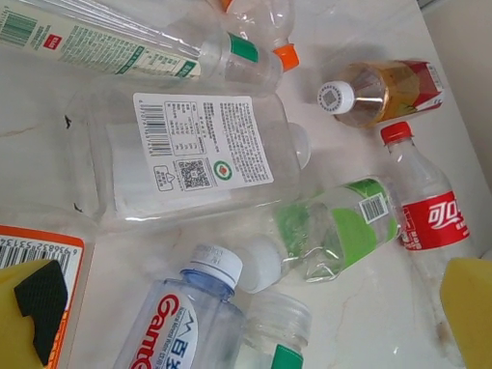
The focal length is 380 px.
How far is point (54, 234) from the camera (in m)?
0.146
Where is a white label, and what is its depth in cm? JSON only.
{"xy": [201, 139], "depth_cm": 22.2}
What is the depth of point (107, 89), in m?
0.196
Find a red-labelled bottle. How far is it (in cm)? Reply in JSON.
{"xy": [436, 234], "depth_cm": 35.6}
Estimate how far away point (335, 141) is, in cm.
38.5
